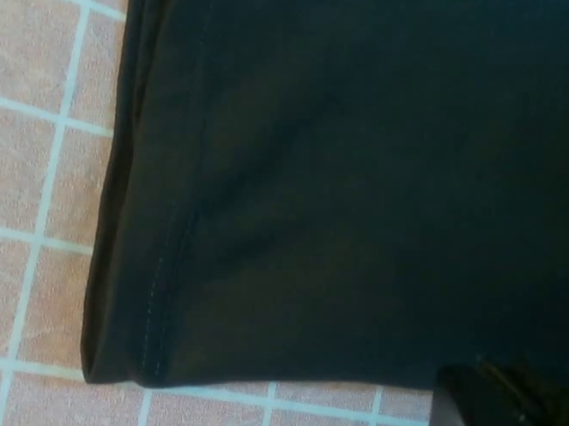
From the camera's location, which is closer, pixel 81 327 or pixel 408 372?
pixel 81 327

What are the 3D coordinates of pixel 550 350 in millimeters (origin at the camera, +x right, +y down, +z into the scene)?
(110, 58, 338)

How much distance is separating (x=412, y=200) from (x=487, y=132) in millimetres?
47

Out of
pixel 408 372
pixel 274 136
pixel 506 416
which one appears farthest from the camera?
pixel 408 372

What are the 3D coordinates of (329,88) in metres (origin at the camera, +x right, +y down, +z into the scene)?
(0.016, -0.046, 0.291)

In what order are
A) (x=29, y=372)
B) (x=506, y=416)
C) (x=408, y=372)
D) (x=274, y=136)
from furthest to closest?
(x=408, y=372) > (x=274, y=136) > (x=29, y=372) > (x=506, y=416)

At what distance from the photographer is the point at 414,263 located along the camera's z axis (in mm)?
305

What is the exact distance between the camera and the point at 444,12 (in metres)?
0.324

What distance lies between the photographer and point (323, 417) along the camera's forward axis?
297mm

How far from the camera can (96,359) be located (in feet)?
0.817

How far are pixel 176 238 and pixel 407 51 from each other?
122mm

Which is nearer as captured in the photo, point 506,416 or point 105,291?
point 506,416

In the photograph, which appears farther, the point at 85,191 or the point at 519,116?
the point at 519,116

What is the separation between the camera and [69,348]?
0.814ft

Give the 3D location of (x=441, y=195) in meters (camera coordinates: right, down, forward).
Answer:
(0.060, -0.007, 0.310)

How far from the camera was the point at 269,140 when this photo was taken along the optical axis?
28.0 centimetres

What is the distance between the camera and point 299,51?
0.287 m

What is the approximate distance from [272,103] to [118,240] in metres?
0.076

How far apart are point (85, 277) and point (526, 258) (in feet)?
0.595

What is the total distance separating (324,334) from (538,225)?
0.107m

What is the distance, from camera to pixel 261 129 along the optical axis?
0.278m

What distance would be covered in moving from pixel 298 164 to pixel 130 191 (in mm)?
66

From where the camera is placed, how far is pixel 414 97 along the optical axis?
1.015ft
